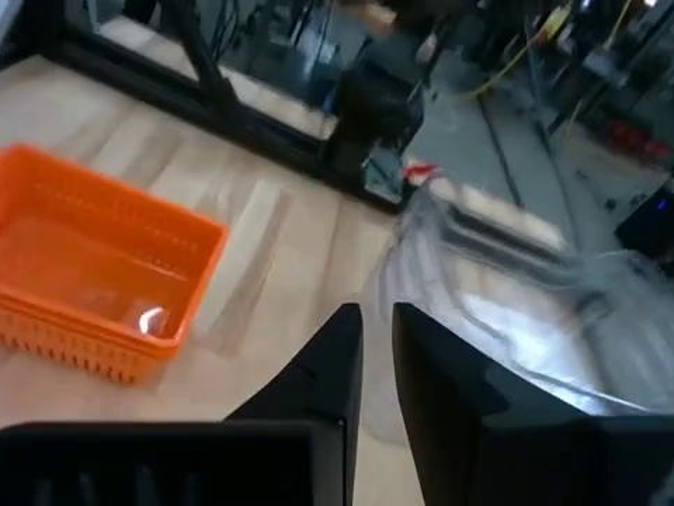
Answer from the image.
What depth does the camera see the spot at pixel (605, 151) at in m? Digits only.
3.9
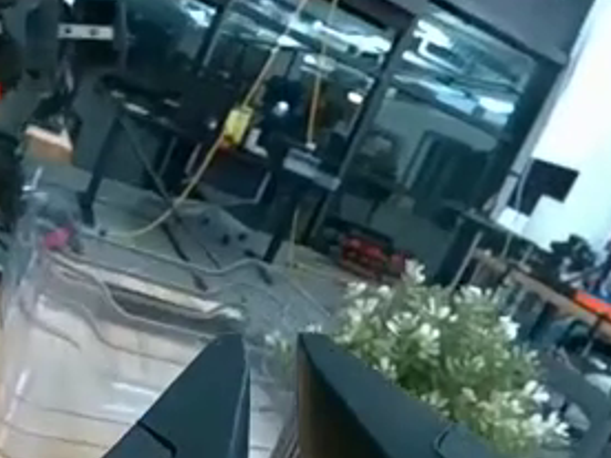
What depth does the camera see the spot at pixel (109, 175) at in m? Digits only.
3.9
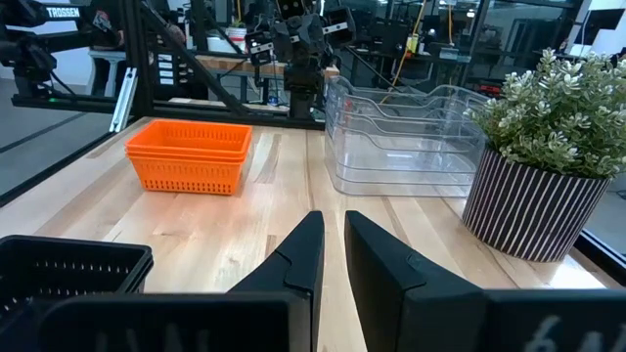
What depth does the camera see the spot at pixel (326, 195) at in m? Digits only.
0.5
